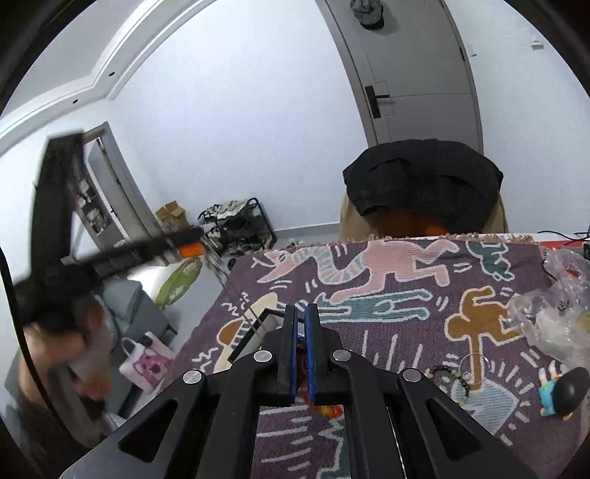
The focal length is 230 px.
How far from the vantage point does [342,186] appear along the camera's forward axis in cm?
169.1

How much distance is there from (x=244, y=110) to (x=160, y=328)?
1785 mm

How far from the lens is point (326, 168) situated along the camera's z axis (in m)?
1.633

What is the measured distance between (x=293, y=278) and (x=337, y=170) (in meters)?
1.332

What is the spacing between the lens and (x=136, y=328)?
1209 millimetres

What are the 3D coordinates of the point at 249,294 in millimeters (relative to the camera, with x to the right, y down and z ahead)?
(-115, 95, 518)

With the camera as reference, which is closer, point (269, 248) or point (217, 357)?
point (217, 357)

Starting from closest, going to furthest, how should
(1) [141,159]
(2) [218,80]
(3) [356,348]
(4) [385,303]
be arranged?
(3) [356,348], (4) [385,303], (2) [218,80], (1) [141,159]

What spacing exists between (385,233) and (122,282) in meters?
1.855

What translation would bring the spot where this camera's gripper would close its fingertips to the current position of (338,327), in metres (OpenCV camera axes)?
(0.067, 0.090, 0.240)

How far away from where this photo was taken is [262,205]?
2.010 m

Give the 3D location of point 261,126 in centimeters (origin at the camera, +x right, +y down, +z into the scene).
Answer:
(-28.3, -97.8, 153.2)

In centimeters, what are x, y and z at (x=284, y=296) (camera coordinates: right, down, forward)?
(-3.0, 9.1, 47.6)

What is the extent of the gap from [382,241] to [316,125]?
131.9 centimetres

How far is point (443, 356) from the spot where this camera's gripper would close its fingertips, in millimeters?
270

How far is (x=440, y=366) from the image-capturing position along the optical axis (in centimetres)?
24.6

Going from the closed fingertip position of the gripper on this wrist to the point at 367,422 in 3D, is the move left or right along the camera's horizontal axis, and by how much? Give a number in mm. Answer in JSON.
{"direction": "right", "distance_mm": 18}

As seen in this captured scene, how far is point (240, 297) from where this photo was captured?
0.518 metres

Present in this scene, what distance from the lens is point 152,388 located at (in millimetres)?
1143

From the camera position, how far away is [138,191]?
213.9 cm

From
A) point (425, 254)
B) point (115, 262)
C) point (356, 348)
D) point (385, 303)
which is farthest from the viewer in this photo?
point (425, 254)

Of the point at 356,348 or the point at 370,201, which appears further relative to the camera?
the point at 370,201

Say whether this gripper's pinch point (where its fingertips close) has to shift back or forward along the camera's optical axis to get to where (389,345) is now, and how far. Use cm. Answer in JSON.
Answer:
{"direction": "forward", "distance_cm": 18.0}

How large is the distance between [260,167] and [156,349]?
5.261 feet

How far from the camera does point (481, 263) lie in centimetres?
34.0

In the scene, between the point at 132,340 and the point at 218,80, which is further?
the point at 218,80

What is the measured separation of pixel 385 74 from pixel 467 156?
105.7 centimetres
